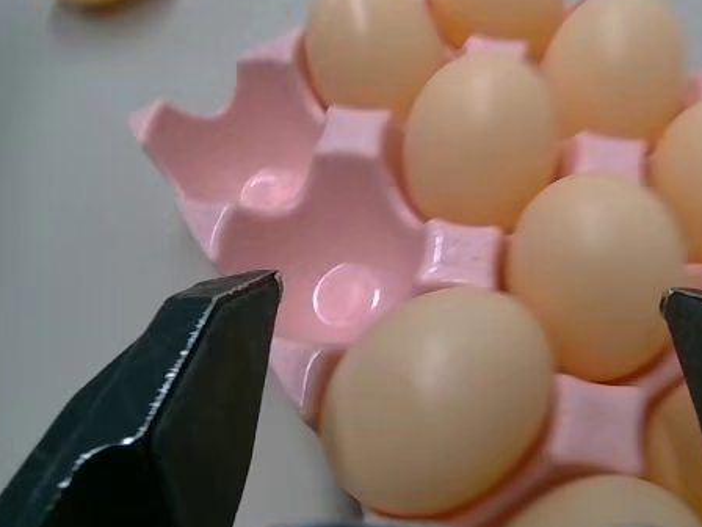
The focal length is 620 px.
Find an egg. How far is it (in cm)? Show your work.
Position in the image: (434, 403)
Edge pixels: (347, 492), (527, 312)
Size in pixels = sqrt((527 - 347)**2 + (492 - 312)**2) = 255 px
Physical size ~ 4.6 cm
Depth = focal length * physical size / size in pixels = 620 * 4.6 / 255 = 11.2 cm
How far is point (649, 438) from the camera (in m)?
0.118
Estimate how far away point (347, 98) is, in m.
0.165
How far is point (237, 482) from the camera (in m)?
0.077
